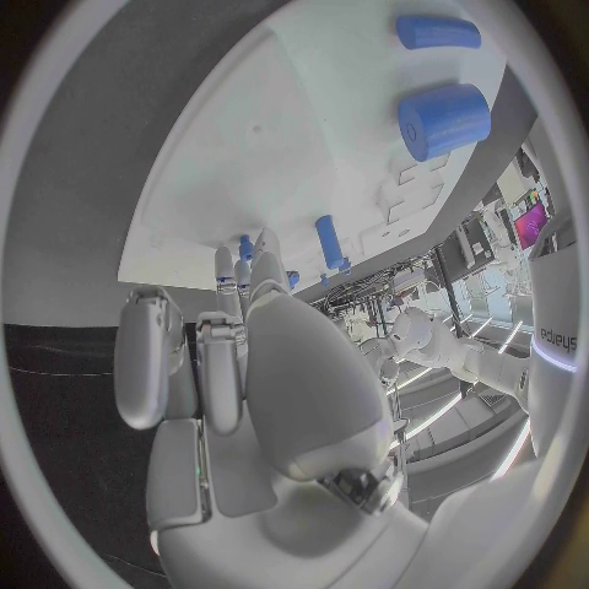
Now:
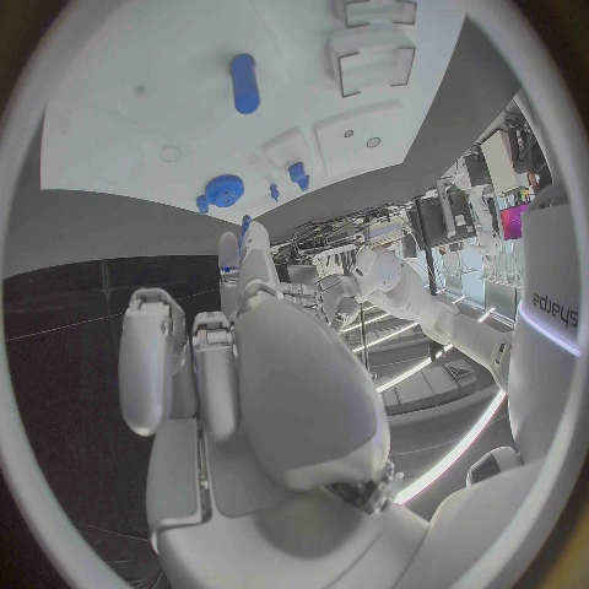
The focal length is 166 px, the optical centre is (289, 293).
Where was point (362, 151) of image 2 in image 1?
[394, 239]
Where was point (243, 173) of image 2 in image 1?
[300, 269]
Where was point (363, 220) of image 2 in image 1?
[389, 274]
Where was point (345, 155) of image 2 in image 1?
[380, 244]
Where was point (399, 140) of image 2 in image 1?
[423, 223]
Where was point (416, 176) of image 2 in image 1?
[435, 234]
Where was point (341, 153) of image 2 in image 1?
[378, 244]
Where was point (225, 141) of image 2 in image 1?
[293, 254]
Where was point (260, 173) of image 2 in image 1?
[313, 267]
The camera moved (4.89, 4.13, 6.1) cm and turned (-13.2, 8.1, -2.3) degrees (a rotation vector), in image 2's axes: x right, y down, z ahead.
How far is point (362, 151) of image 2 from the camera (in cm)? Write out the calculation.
In image 1: (394, 239)
Lens distortion: too large to triangulate
Depth ~ 21.0 cm
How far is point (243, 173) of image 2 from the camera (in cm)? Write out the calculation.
In image 1: (300, 269)
Lens distortion: too large to triangulate
Depth ~ 21.5 cm
